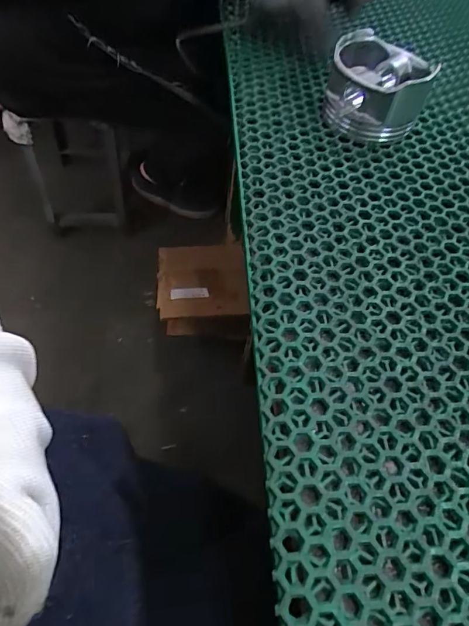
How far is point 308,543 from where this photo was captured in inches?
7.13

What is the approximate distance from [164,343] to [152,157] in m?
0.473

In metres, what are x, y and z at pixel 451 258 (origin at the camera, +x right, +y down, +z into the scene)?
(0.138, -0.035, 0.272)

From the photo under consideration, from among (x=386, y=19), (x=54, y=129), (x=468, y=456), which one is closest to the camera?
(x=468, y=456)

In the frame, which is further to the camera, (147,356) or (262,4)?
(147,356)

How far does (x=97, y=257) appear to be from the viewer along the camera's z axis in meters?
1.158

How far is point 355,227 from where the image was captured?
281 millimetres

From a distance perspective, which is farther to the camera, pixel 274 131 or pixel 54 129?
pixel 54 129

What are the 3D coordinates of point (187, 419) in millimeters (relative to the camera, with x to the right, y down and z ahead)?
(-114, 258, 1032)

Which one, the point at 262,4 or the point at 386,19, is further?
the point at 386,19

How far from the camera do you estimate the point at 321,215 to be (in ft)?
0.931

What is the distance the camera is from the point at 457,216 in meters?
0.291

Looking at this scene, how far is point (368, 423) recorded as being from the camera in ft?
0.695

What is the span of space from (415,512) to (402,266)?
0.143 meters

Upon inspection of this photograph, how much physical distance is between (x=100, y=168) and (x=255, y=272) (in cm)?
116.1

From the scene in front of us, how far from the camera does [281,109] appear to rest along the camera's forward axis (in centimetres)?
33.8

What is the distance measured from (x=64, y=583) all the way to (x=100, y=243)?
1034 millimetres

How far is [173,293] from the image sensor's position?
2.976 feet

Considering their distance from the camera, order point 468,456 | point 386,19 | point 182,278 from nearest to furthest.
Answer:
point 468,456
point 386,19
point 182,278

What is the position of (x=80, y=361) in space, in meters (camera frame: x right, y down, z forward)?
(-0.362, 0.113, 1.001)

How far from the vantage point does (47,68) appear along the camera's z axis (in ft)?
2.363

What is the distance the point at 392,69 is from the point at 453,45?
0.178 metres

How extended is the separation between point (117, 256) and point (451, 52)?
91.2cm
